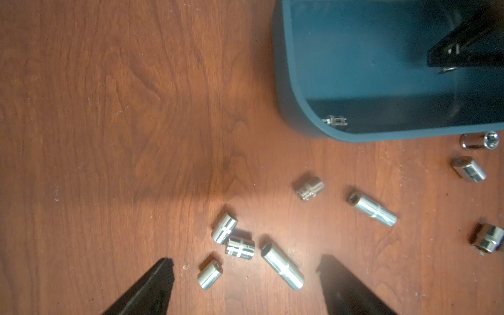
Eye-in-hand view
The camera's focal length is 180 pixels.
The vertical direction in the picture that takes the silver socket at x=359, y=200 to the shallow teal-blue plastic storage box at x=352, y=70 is up.
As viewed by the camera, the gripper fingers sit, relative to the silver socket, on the left.
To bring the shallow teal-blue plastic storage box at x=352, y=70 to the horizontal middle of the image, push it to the left.
